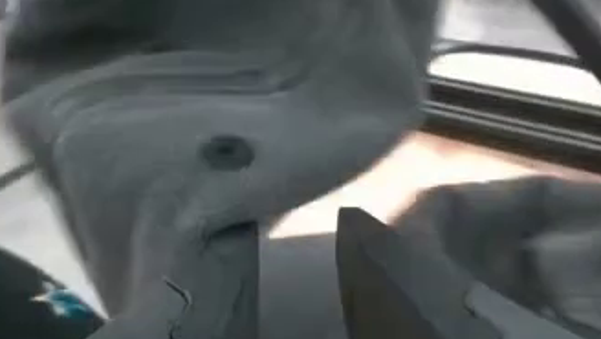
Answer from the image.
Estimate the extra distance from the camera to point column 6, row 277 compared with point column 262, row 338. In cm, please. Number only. 42.2
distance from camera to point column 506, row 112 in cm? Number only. 50.1
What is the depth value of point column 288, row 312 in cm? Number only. 29.4
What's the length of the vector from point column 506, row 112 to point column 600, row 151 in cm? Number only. 7.8
